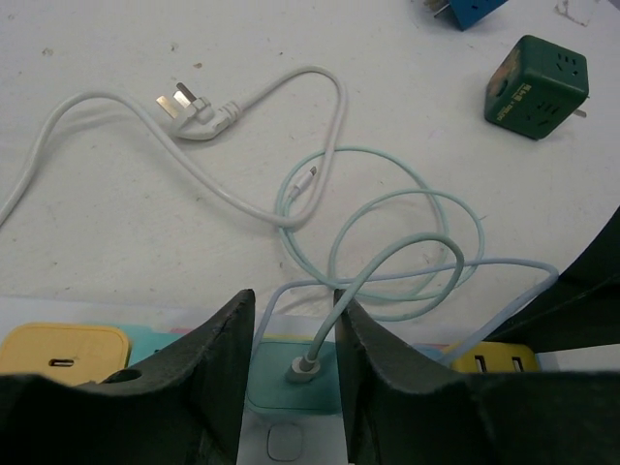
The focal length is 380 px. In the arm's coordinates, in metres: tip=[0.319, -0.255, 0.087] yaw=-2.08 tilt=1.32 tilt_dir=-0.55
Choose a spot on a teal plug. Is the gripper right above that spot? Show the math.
Teal plug: at (291, 392)
Spot straight below the gripper: (279, 339)
Offset right in the picture ≈ 0.001 m
Offset up in the picture ≈ -0.033 m
Picture right, in the arm's axes = (cos(yaw), sin(yaw)) = (cos(-2.08), sin(-2.08)) = (-0.487, -0.873)
Picture up, in the arm's axes = (-sin(yaw), cos(yaw)) = (0.873, -0.487)
Move = offset right × picture right + offset up × picture up = 0.001 × (-0.487, -0.873) + (-0.033) × (0.873, -0.487) = (-0.029, 0.015) m
New position = tip + move = (0.319, -0.255) + (-0.029, 0.015) = (0.290, -0.240) m
Distance to move = √((-0.029)² + 0.015²) = 0.033 m
Lined up (within 0.02 m)? 0.033 ≥ 0.02, so no
